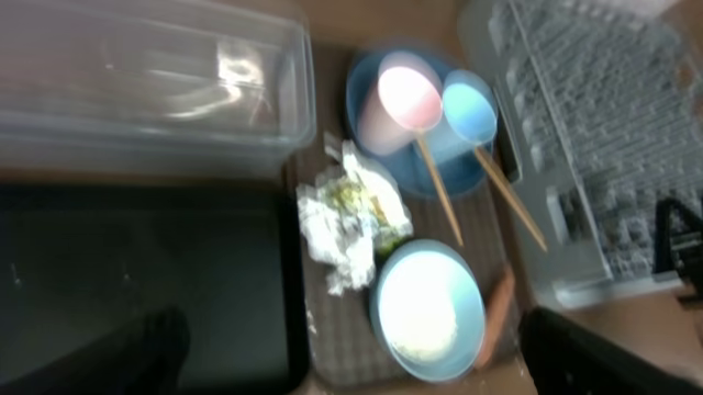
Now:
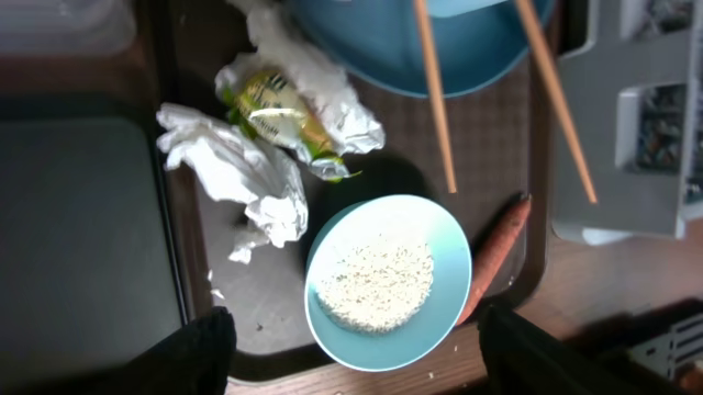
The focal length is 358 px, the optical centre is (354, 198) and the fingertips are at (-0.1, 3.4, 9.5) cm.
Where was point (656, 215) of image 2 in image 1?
[590, 265]
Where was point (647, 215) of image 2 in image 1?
[587, 267]
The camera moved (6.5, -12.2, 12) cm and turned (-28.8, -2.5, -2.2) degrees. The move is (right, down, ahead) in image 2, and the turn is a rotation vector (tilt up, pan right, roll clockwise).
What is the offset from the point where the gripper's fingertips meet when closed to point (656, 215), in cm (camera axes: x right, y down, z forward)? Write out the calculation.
Same point in image 1: (590, 265)
Lens distortion: small
Without the rotation = (590, 265) rotated by (28.8, 2.5, 2.2) degrees = (621, 90)
Parallax in y = 90 - 215 = -125 px
Pixels from centre = 90 - 198 = -108 px
Depth = (focal length * move down - pixels from centre * move ahead) / parallax = (358 * (-12.2) - (-108) * 12) / (-125) = (-4367.6 - (-1296)) / (-125) = -3071.6 / (-125) = 24.6 cm
Right of the camera: about 21.1 cm
Down from the camera: about 1.2 cm
From the fingertips = (right, down, depth) - fingertips = (21.1, 1.2, 24.6) - (-0.1, 3.4, 9.5) = (21.2, -2.2, 15.1) cm
If I closed now, would that point be between the fingertips? no
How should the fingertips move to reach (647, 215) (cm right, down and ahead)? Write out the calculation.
Same point in image 1: (587, 267)
Lens distortion: small
Without the rotation = (587, 267) rotated by (28.8, 2.5, 2.2) degrees = (617, 92)
Parallax in y = 92 - 215 = -123 px
Pixels from centre = 92 - 198 = -106 px
Depth = (focal length * move down - pixels from centre * move ahead) / parallax = (358 * (-12.2) - (-106) * 12) / (-123) = (-4367.6 - (-1272)) / (-123) = -3095.6 / (-123) = 25.2 cm
Right of the camera: about 21.0 cm
Down from the camera: about 1.2 cm
From the fingertips = (right, down, depth) - fingertips = (21.0, 1.2, 25.2) - (-0.1, 3.4, 9.5) = (21.1, -2.2, 15.7) cm
If I closed now, would that point be between the fingertips? no
